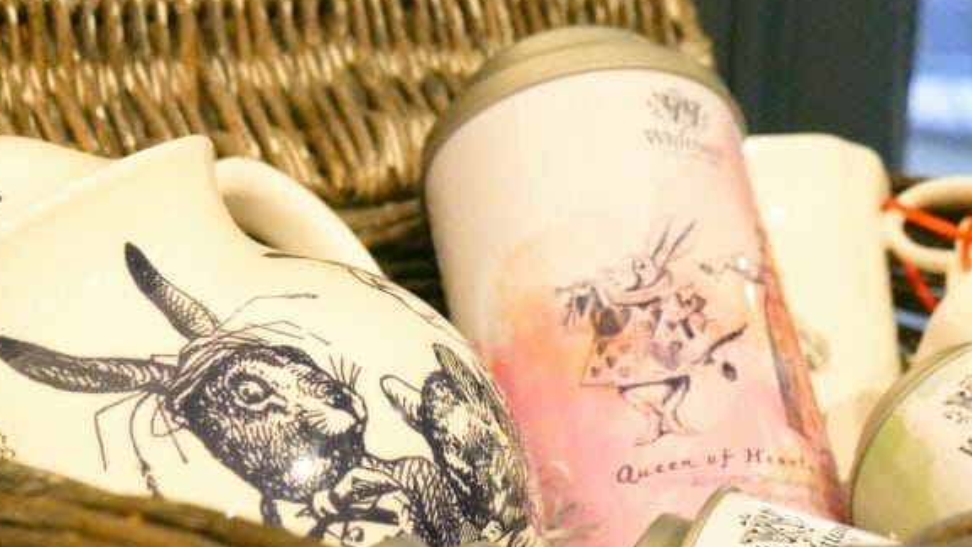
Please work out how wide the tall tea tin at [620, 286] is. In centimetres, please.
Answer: 8.3
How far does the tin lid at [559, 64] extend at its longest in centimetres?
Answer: 7.3
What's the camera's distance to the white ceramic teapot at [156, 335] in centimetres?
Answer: 62.2
